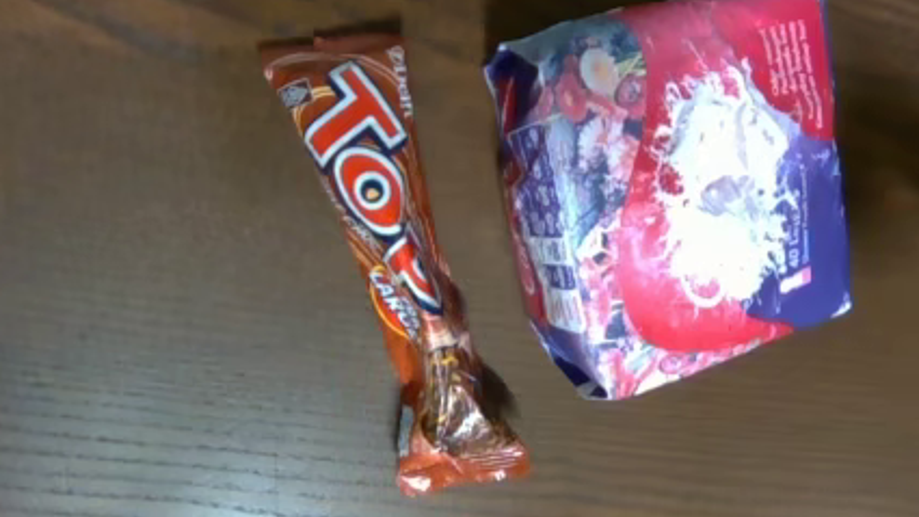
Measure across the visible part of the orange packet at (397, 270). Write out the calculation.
Physical span: about 17.1 cm
Edge pixels: (326, 36), (461, 481)
Span in the image = sqrt((461 - 326)^2 + (481 - 36)^2) = 465 px
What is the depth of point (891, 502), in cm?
37.6
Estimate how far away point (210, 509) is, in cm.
26.9
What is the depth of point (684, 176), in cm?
23.2
